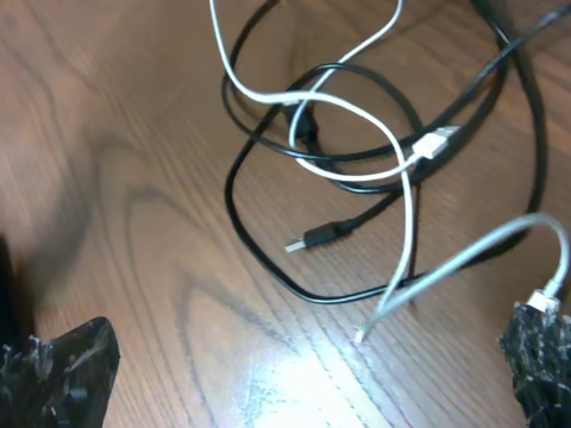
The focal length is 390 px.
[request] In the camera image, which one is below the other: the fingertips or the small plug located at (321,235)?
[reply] the fingertips
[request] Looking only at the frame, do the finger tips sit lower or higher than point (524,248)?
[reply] lower
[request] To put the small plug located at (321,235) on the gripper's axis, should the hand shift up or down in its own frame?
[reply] down
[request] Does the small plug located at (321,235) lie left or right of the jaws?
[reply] right
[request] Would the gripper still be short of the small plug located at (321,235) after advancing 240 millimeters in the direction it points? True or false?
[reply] false
